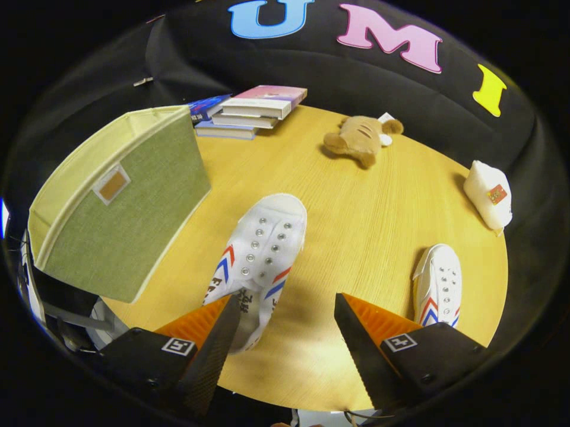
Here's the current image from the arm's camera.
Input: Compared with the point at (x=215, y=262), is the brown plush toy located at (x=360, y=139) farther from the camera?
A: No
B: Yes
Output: B
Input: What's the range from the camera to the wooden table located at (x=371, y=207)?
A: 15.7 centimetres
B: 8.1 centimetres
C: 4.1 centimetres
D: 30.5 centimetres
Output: D
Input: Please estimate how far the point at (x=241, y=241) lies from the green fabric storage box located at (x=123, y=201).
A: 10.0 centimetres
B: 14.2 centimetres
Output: B
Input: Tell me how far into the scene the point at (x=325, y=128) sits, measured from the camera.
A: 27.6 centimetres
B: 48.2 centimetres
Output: B
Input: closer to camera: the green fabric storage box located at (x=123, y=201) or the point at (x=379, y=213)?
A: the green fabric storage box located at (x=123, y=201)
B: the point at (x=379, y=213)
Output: A
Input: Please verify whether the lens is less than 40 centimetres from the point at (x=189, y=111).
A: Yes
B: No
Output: A
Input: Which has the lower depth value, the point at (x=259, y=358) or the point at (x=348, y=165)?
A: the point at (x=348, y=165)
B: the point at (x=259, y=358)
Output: B
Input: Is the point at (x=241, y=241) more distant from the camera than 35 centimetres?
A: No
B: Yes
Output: A
